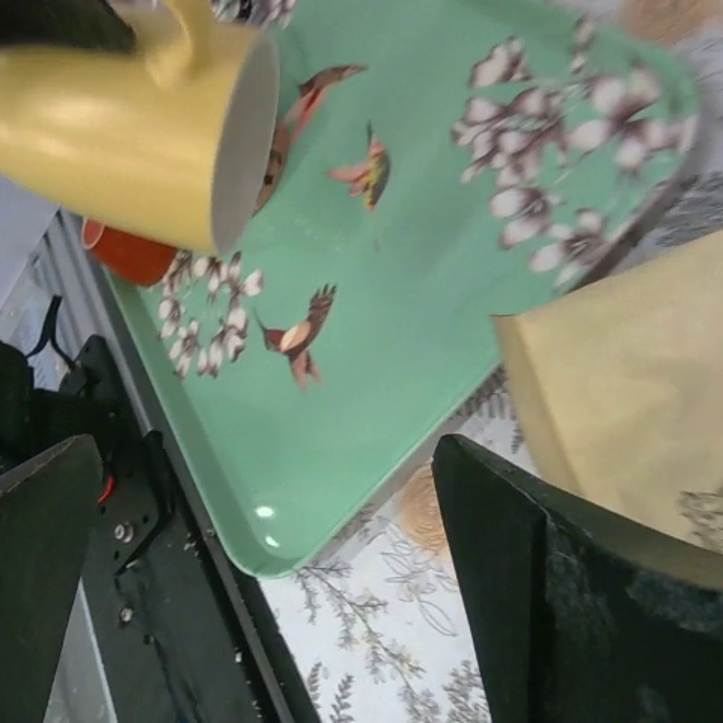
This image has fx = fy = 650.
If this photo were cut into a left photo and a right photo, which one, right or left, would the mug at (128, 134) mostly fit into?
left
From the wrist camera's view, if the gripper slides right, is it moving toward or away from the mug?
away from
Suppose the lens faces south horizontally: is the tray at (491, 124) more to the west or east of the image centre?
west
